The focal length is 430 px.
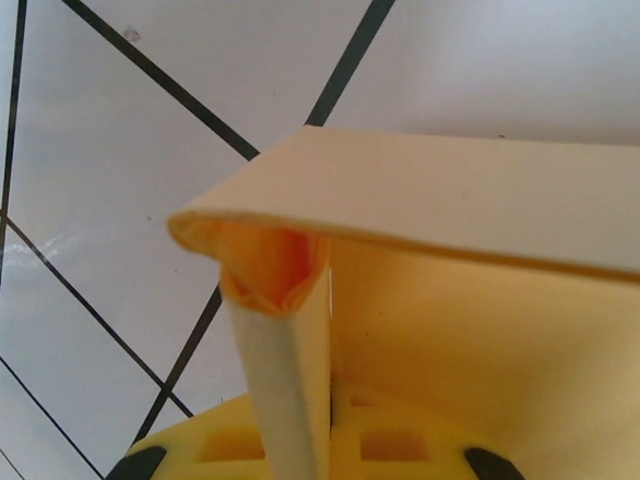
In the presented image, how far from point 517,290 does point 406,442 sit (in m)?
0.033

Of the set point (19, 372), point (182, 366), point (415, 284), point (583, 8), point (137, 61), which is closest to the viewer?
point (583, 8)

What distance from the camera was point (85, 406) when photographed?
194 mm

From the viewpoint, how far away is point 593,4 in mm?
65

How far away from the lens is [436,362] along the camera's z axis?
3.66 inches

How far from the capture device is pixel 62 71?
0.127 m

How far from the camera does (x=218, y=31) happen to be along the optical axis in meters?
0.097

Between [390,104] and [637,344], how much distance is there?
0.061 m

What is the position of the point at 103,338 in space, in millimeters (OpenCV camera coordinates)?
(-85, 39, 167)

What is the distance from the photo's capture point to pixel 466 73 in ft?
0.250

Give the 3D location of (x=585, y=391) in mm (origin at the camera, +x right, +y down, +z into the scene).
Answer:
(50, 28, 81)

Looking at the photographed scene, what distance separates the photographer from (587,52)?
0.067 m

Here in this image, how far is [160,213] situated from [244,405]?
71 millimetres

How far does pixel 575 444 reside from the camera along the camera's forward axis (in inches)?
3.45

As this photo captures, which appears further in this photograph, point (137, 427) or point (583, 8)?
point (137, 427)

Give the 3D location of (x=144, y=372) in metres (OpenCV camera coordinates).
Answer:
(-0.066, 0.050, 0.160)

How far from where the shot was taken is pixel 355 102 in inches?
3.44

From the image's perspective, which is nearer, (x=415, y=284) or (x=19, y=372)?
(x=415, y=284)

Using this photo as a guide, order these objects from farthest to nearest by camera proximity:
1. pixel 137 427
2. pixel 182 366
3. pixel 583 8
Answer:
pixel 137 427
pixel 182 366
pixel 583 8

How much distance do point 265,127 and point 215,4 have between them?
2.9 centimetres

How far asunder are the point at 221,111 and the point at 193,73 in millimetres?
12

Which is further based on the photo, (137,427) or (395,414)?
(137,427)
